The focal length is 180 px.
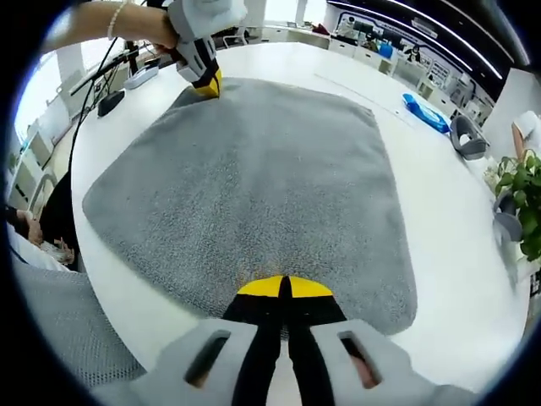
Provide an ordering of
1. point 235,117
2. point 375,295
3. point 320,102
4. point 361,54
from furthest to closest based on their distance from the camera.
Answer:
point 361,54 → point 320,102 → point 235,117 → point 375,295

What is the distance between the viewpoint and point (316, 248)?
0.134m

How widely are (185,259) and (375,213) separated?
0.174m

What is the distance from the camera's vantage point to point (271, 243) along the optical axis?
133 mm

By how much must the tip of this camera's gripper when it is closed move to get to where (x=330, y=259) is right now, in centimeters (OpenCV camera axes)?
(2.9, -0.7, 0.3)

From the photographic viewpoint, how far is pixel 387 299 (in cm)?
11.2

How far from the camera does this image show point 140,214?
0.129 meters

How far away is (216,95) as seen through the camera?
0.232 meters

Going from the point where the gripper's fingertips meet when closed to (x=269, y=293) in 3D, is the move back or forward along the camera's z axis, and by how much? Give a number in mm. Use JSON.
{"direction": "back", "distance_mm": 45}

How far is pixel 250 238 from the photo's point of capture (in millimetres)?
133

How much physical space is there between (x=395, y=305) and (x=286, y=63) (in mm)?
589

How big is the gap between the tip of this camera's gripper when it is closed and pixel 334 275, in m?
0.031

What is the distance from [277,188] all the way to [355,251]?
3.47 inches

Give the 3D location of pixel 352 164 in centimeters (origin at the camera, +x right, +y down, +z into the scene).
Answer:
(8.4, -3.8, 19.1)

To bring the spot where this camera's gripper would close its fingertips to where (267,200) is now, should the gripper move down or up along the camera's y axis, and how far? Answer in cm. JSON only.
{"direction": "up", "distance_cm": 5.4}

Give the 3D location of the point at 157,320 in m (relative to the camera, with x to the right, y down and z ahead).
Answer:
(-0.094, 0.095, 0.088)

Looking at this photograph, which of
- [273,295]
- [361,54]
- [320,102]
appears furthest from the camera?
[361,54]

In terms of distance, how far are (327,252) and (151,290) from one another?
0.146m

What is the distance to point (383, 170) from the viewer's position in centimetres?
19.7

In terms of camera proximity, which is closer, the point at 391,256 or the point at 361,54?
the point at 391,256

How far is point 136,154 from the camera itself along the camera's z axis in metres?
0.165

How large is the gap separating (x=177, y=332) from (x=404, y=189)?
27.9 centimetres

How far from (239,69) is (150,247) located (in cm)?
42.7

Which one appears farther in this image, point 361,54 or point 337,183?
point 361,54

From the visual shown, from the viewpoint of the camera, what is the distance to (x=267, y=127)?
0.685 feet

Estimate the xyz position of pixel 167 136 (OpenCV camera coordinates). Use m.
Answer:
(-0.141, -0.077, 0.184)

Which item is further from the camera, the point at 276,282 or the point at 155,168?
the point at 155,168
